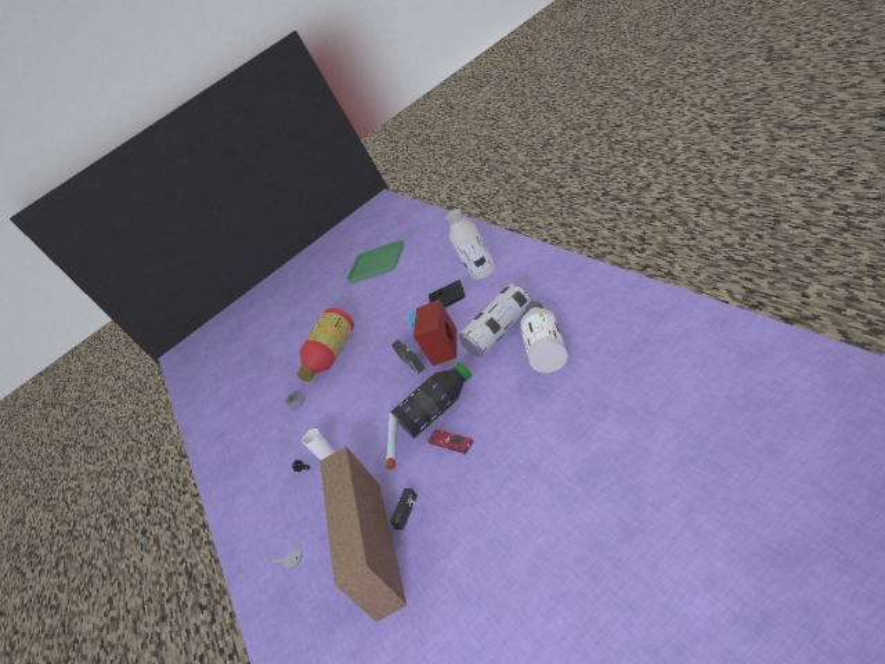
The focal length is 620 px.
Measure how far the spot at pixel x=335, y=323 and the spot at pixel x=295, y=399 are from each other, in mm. 167
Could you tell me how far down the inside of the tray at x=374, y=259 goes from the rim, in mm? 11
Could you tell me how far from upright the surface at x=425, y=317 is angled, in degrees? 90
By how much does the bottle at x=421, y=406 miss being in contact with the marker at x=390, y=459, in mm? 11
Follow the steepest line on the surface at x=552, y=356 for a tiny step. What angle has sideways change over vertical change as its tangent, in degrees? 0
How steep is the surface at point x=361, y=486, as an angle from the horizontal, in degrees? 90
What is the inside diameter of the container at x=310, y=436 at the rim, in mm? 28
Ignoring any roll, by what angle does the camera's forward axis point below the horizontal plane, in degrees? 33
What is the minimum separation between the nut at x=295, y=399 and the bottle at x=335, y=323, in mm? 21
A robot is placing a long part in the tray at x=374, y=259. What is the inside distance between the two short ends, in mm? 126
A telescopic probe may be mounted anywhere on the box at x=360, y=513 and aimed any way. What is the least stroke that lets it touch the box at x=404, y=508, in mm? 8
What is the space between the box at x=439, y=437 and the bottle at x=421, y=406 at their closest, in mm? 14
